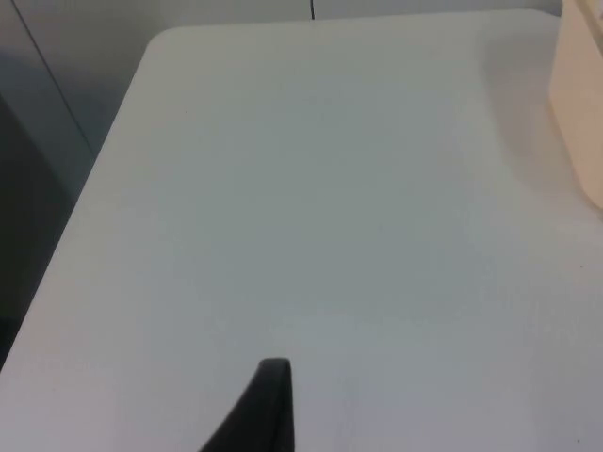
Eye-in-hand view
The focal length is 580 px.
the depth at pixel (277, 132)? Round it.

61cm

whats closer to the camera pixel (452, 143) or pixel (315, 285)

Pixel (315, 285)

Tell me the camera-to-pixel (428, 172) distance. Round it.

54cm

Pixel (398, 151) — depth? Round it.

57cm

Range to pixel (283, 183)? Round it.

55cm

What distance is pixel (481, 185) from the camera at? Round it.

53cm

